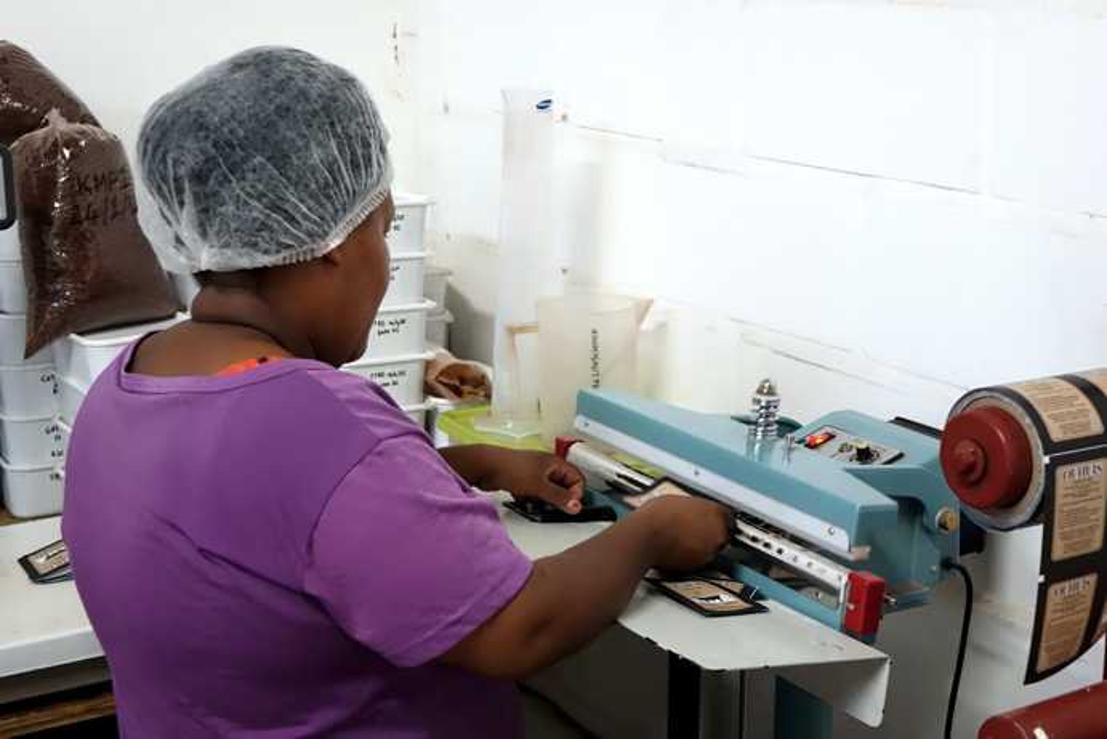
Which of the impulse heat sealer and the plastic bag at (82, 234) is at the greater distance from the camera?
Answer: The plastic bag
